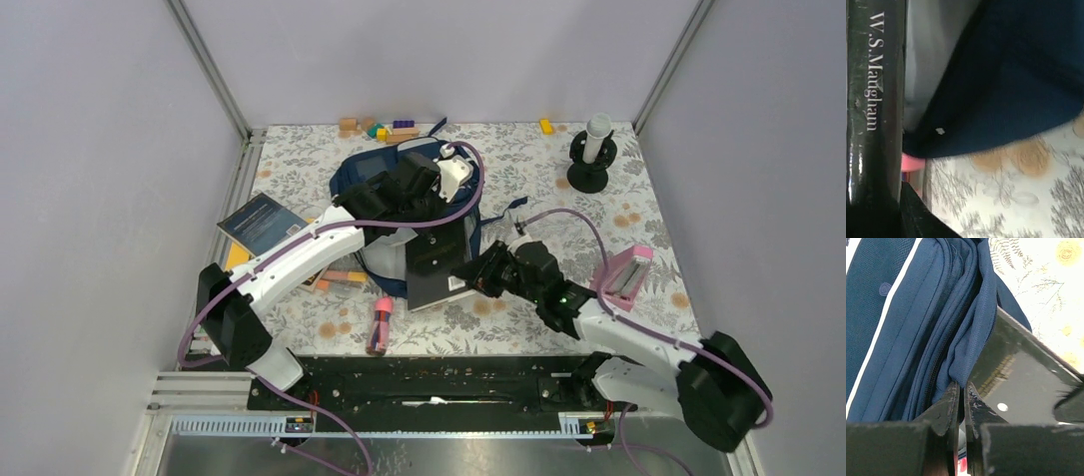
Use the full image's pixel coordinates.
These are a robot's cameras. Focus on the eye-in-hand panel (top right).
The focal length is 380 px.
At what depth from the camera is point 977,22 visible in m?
0.16

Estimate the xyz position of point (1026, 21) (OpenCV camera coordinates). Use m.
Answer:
(0.023, -0.038, 0.160)

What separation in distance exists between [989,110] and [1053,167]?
0.293ft

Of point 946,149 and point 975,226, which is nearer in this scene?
point 946,149

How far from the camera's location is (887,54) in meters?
0.10

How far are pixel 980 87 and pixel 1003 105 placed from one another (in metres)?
0.01

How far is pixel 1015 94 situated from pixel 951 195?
6.86 inches

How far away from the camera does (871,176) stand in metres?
0.10

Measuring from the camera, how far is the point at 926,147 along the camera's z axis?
0.18 m

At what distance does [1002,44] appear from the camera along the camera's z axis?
165mm

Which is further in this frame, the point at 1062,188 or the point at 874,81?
the point at 1062,188

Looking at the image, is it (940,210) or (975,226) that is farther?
(940,210)

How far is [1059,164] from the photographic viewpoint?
0.24 m

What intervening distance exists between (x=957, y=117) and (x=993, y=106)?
0.67 inches

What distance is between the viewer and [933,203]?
1.143ft

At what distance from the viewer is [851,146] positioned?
0.10m

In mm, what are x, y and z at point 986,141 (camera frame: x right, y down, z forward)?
(9, 11, 183)

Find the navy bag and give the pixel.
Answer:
(1040, 37)
